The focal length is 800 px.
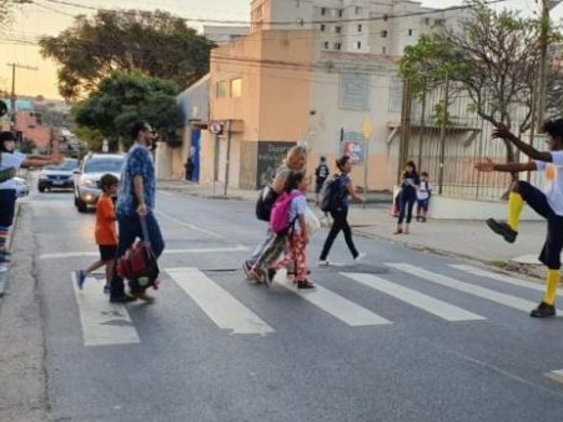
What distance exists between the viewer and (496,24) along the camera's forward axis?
2434cm

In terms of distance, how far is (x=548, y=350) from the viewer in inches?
267

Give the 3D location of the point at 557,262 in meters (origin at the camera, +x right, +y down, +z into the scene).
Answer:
(2.87, 0.54, 8.17)

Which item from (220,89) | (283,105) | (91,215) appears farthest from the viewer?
(220,89)

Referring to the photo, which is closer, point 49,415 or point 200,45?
point 49,415

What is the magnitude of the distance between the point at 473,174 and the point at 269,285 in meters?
15.1

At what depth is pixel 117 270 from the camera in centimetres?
853

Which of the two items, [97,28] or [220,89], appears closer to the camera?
[220,89]

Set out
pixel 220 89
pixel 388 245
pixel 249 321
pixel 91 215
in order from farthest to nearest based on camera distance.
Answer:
pixel 220 89
pixel 91 215
pixel 388 245
pixel 249 321

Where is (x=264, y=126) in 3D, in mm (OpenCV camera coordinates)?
(-823, -4024, 38438)

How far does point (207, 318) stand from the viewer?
7.92 m

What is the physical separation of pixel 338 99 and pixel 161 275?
96.7 feet

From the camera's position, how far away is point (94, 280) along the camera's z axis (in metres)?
10.1

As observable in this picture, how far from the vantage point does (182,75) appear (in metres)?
70.1

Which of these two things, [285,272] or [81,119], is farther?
[81,119]

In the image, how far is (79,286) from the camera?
951 centimetres

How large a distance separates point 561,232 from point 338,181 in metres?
4.45

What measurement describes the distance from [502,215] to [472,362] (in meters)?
16.5

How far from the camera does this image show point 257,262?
9944 millimetres

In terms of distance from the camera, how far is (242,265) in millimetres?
11352

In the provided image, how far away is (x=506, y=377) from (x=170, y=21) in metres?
64.9

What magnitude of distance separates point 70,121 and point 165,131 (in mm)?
18299

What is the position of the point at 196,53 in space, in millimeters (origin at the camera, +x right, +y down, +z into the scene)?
(-7139, -13355, 68493)
